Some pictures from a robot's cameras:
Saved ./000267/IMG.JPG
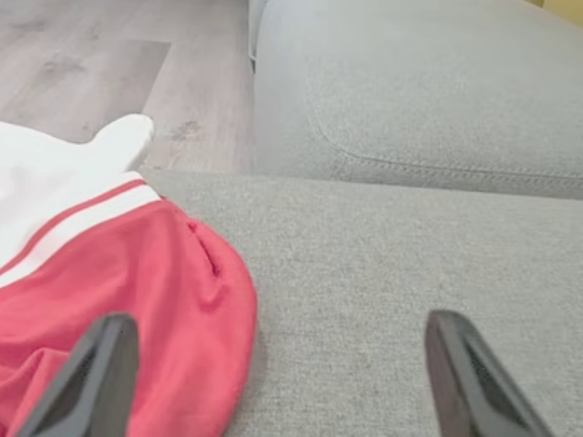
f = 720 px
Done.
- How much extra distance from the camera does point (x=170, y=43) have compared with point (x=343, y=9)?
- 1.252m, approximately.
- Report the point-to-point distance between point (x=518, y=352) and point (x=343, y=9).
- Approximately 0.944m.
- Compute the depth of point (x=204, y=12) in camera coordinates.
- The depth is 2.919m.
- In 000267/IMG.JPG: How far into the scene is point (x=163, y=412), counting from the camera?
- Estimated at 0.215m.
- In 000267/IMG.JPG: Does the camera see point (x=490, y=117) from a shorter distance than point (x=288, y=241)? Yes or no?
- No
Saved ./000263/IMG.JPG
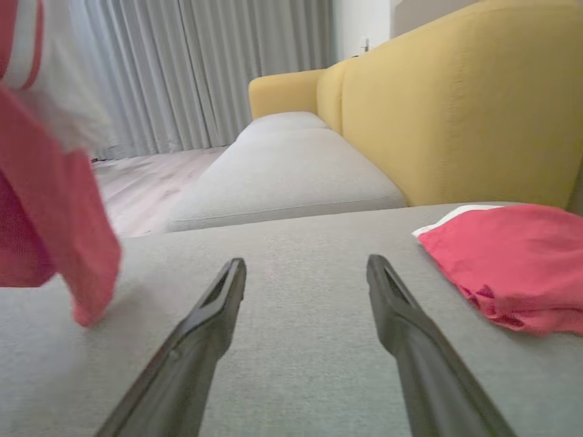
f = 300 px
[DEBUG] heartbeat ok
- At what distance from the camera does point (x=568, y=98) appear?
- I'd estimate 0.511m.
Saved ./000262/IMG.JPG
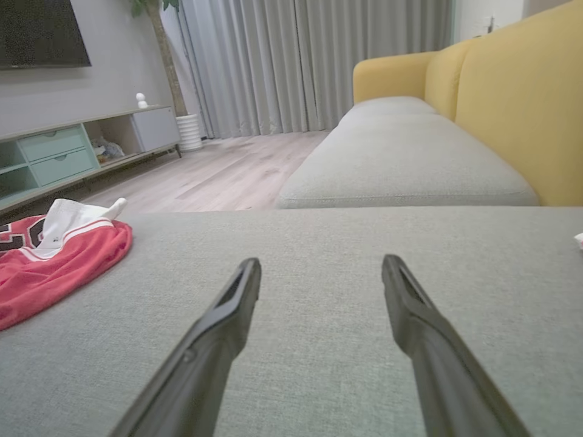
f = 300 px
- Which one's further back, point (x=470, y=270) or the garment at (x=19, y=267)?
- the garment at (x=19, y=267)
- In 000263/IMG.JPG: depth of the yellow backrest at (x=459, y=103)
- The camera is 0.536m from the yellow backrest at (x=459, y=103).
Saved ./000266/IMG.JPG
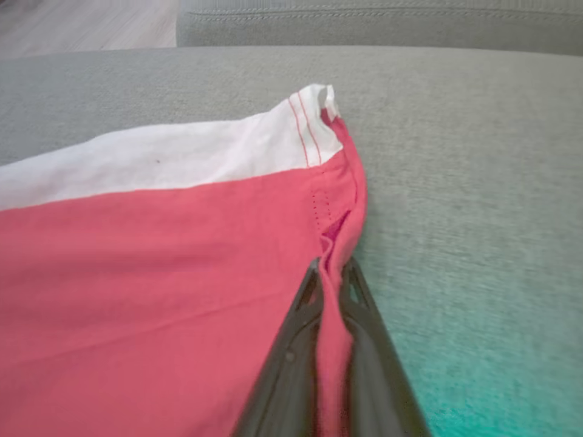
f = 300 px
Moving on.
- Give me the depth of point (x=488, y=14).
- I'd estimate 0.284m.
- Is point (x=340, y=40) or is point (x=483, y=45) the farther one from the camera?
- It's point (x=340, y=40).
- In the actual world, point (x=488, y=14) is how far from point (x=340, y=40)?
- Straight line: 0.152m.
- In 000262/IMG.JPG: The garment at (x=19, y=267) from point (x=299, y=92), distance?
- It's about 3.654m.
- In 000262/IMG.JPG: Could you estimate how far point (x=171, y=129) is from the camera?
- Roughly 3.037m.
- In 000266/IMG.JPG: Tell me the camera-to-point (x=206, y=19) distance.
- Somewhere near 0.397m.
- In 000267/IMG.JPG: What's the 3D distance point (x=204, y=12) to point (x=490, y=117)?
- ~2.393m
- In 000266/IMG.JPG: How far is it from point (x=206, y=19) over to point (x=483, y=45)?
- Approximately 0.322m.
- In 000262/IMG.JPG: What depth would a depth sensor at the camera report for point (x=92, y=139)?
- It's roughly 2.588m from the lens.
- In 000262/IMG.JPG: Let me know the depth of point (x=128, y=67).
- About 3.005m.
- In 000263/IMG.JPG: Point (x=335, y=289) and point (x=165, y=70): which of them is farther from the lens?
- The more distant is point (x=165, y=70).
